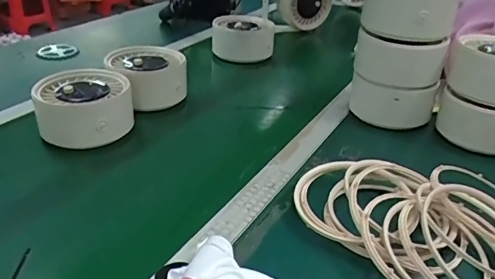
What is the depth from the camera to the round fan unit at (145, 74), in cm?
80.6
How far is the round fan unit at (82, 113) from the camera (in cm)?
69.1
